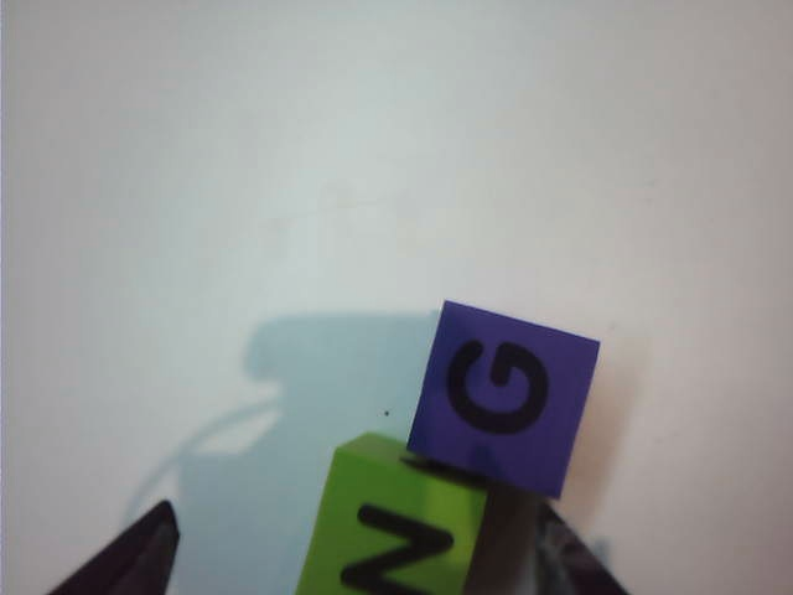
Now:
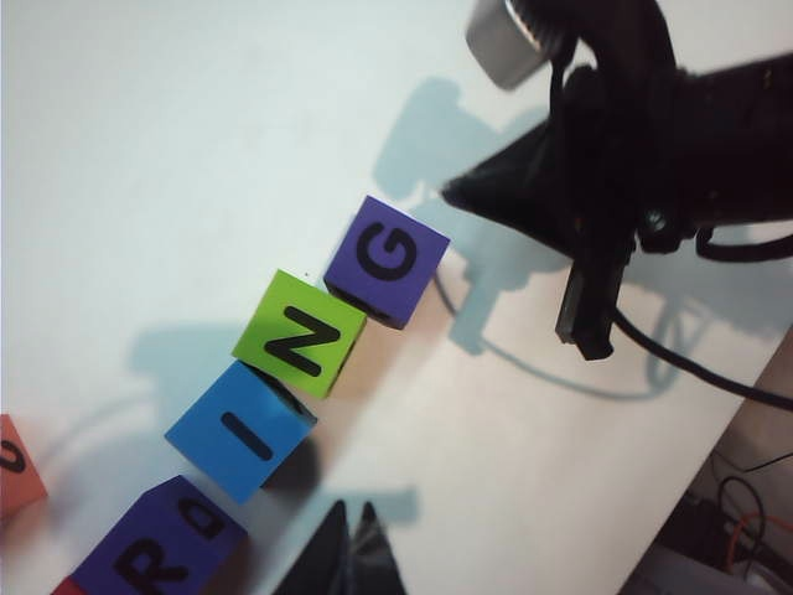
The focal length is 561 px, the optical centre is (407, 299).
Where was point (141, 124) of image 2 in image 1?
[136, 257]
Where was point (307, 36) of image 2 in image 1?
[316, 77]
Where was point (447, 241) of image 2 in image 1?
[596, 345]
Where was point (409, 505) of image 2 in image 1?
out of view
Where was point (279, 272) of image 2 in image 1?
[338, 454]
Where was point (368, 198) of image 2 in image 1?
[448, 305]
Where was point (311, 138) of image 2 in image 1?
[352, 216]
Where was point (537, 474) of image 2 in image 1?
out of view
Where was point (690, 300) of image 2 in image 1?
out of view
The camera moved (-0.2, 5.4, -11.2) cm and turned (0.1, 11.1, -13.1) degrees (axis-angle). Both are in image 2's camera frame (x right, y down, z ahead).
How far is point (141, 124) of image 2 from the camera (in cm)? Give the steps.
Same point in image 1: (136, 257)
Lens distortion: small
With the camera's turn undone = (136, 257) rotated by (-0.1, -11.1, 13.1) degrees = (7, 172)
Shift in x = 7 − 141 = -134 px
Pixels from centre = 7 − 407 = -400 px
Depth = (focal length × move right − pixels from centre × move ahead) ÷ shift = (561 × (-0.2) − (-400) × (-11.2)) ÷ (-134) = (-112.2 − 4480) ÷ (-134) = -4592.2 ÷ (-134) = 34.3 cm
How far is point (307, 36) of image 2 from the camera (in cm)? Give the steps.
Same point in image 1: (316, 77)
Lens distortion: small
With the camera's turn undone = (316, 77) rotated by (-0.1, -11.1, 13.1) degrees = (257, 40)
Shift in x = 257 − 307 = -50 px
Pixels from centre = 257 − 407 = -150 px
Depth = (focal length × move right − pixels from centre × move ahead) ÷ shift = (561 × (-0.2) − (-150) × (-11.2)) ÷ (-50) = (-112.2 − 1680) ÷ (-50) = -1792.2 ÷ (-50) = 35.8 cm
